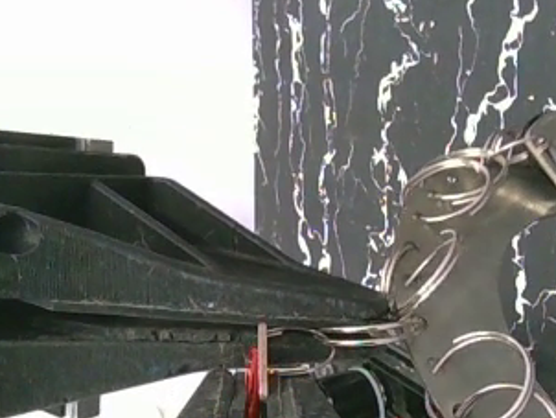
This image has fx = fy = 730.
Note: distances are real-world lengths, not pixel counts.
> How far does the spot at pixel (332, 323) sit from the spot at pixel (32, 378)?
About 63 mm
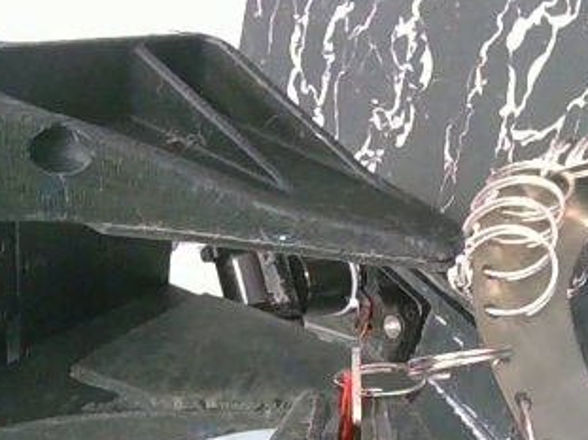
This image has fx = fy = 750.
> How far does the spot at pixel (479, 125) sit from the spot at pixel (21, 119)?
About 436 mm
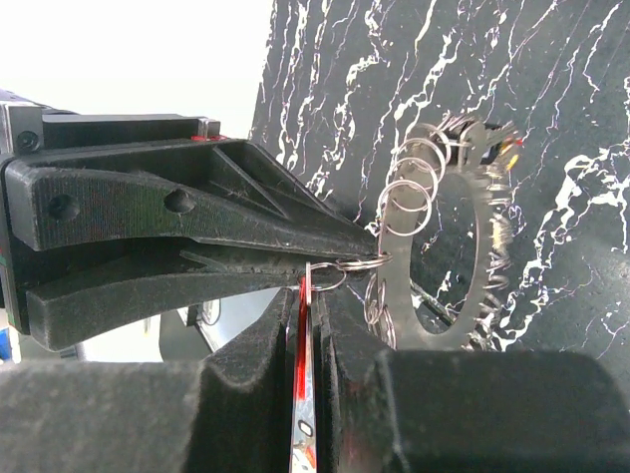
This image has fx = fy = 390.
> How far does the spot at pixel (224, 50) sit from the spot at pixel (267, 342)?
About 744 mm
